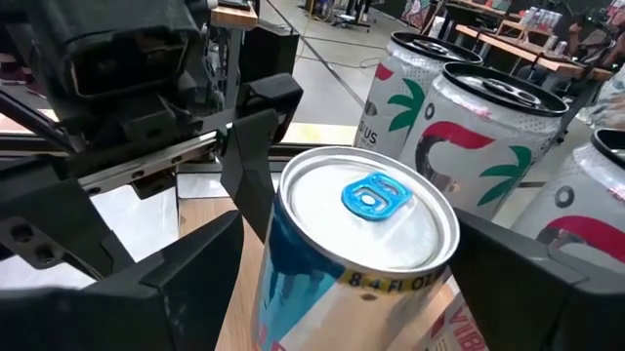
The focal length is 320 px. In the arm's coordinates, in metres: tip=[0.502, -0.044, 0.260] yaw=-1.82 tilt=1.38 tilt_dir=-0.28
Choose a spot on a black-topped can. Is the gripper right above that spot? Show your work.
Black-topped can: pixel (486, 123)
Going straight down, the gripper lands at: (342, 228)
Offset right in the image: about 0.053 m
Offset up in the image: about 0.035 m
Image right, in the arm's axes = (cos(yaw), sin(yaw)) = (cos(-1.82), sin(-1.82)) = (-0.247, -0.969)
Image up, in the arm's axes = (-sin(yaw), cos(yaw)) = (0.969, -0.247)
Move = offset right * image right + offset up * image up = 0.053 * (-0.247, -0.969) + 0.035 * (0.969, -0.247) = (0.021, -0.060) m
Target = tip + move = (0.502, -0.044) + (0.021, -0.060) = (0.523, -0.104) m
Distance to move = sqrt(0.021^2 + (-0.060)^2) = 0.064 m
Lined up (within 0.02 m)? 0.064 >= 0.02, so no
